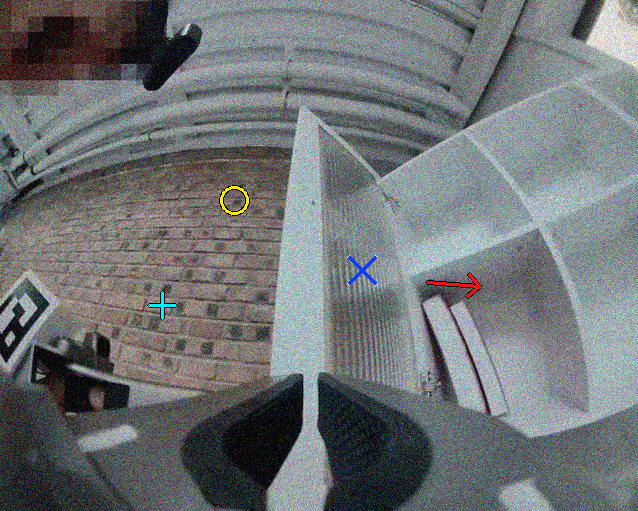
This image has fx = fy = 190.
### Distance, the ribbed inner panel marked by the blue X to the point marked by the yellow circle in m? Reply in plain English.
The estimated distance from the point marked by the yellow circle to the ribbed inner panel marked by the blue X is 0.728 metres.

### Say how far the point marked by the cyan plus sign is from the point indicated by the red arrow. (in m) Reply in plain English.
As the crow flies, the point marked by the cyan plus sign to the point indicated by the red arrow is 0.942 metres.

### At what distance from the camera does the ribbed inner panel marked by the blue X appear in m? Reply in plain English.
The range from the camera to the ribbed inner panel marked by the blue X is 0.261 metres.

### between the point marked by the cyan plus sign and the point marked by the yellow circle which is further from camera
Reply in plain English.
Of the point marked by the cyan plus sign and the point marked by the yellow circle, the one with the larger depth is the point marked by the yellow circle.

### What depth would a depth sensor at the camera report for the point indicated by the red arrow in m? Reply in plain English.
The camera sees the point indicated by the red arrow at a depth of 0.415 metres.

